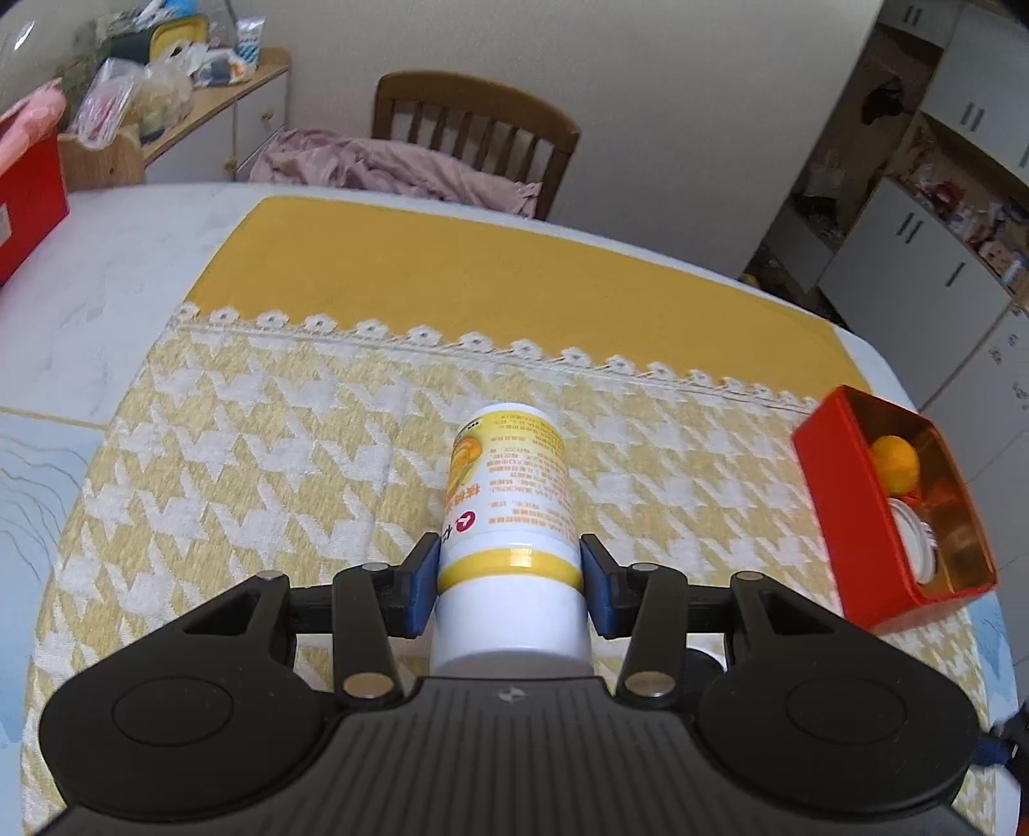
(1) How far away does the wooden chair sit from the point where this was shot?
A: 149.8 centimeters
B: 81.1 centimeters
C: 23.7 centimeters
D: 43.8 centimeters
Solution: B
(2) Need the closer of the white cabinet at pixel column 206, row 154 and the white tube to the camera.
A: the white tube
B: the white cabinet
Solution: A
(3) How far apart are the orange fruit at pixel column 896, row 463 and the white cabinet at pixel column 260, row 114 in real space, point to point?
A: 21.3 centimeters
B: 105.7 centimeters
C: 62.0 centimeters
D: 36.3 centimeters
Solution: B
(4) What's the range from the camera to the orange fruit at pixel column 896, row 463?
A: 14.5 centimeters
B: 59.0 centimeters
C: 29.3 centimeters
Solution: C
